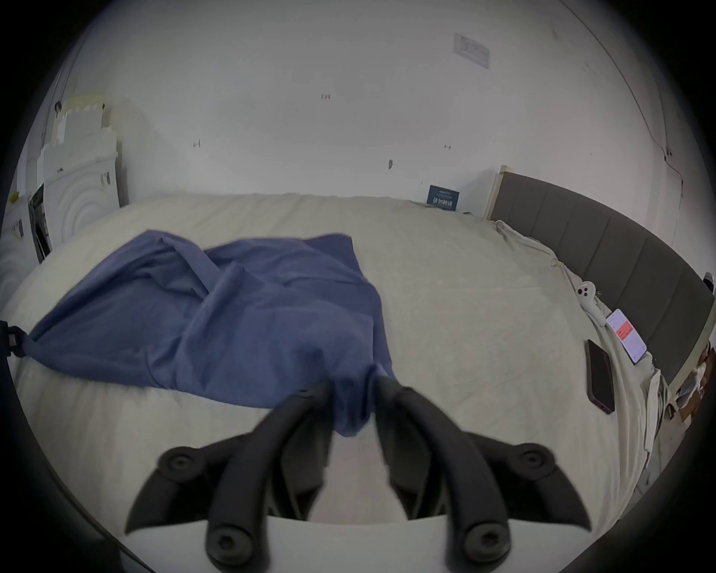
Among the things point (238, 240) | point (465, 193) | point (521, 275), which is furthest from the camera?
point (465, 193)

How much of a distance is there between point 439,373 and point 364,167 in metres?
0.930

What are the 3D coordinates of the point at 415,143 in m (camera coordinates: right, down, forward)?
(0.266, -0.670, 0.820)

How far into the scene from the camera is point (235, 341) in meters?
0.166

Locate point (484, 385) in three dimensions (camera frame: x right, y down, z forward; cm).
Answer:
(13.1, 10.2, 18.0)

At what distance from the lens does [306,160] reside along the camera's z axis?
0.826 meters

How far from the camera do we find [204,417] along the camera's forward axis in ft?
0.390

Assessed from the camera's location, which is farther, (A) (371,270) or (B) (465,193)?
(B) (465,193)

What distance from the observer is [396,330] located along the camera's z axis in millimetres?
233

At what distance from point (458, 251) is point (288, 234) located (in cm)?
38.0

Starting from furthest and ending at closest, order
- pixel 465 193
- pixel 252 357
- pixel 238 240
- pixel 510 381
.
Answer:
pixel 465 193 > pixel 238 240 > pixel 510 381 > pixel 252 357

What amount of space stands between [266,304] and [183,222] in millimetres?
478

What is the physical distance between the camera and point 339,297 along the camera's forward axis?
0.777ft

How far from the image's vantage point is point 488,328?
0.250 metres

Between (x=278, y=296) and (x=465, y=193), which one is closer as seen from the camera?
(x=278, y=296)

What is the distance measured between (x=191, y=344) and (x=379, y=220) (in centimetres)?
52.3

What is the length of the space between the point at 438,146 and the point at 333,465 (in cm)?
114.5

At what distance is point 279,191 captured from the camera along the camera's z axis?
34.76 inches

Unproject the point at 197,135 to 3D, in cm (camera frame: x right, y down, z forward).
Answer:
(-78.0, -73.6, 65.6)

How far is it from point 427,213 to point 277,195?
57.3cm

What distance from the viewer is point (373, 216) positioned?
23.24 inches

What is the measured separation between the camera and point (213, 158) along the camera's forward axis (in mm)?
741
